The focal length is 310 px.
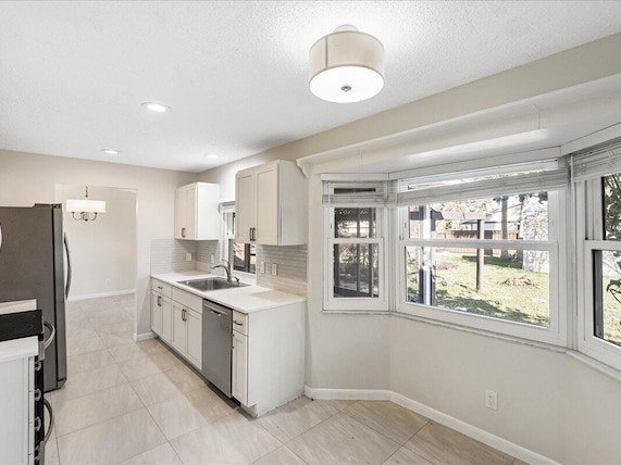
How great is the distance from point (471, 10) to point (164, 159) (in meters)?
3.58

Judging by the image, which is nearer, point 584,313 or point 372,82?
point 372,82

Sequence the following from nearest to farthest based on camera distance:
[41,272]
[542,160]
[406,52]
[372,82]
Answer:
[372,82], [406,52], [542,160], [41,272]

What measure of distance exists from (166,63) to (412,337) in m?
2.55

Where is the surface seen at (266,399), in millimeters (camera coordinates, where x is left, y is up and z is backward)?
(355, -1376, -2572)

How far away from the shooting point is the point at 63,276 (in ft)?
9.70

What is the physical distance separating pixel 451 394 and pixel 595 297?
1174 mm

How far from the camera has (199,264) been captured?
4669 millimetres

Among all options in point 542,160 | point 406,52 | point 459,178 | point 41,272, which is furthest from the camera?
point 41,272

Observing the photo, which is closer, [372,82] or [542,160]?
[372,82]

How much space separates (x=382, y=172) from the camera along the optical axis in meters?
2.66

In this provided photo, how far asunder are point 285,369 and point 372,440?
2.90 ft

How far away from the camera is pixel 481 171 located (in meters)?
2.20

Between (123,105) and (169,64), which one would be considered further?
(123,105)

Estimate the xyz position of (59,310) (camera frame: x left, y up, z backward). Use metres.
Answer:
(2.28, -0.71, -2.91)

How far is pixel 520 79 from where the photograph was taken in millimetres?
1611

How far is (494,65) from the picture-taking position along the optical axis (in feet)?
5.31

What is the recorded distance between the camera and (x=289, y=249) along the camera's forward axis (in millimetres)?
3124

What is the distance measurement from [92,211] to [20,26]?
3.47 meters

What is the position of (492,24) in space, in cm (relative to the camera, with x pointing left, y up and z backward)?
(-78, 89, -131)

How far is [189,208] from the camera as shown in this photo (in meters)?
4.17

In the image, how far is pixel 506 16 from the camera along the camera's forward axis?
1.26 meters

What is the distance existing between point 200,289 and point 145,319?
1421 mm
